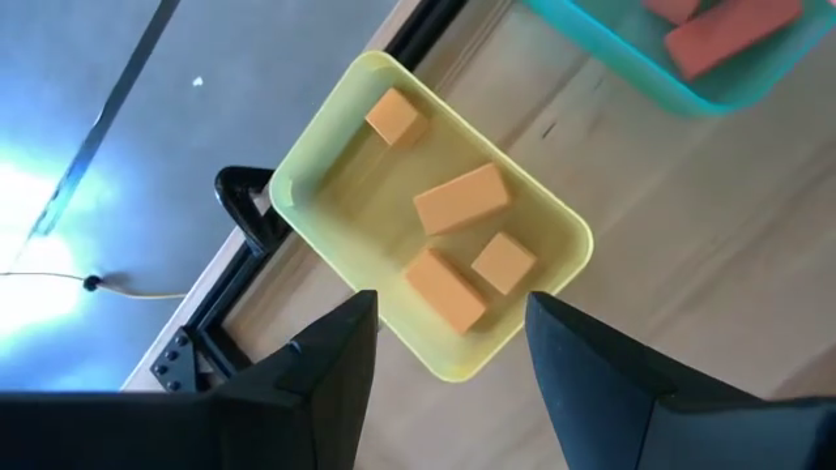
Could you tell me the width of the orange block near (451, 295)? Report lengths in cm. The true width of the orange block near (451, 295) is 3.1 cm.
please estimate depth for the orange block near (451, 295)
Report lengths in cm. The depth of the orange block near (451, 295) is 30.0 cm.
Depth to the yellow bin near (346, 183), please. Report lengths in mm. In camera coordinates, the yellow bin near (346, 183) has a depth of 341 mm.
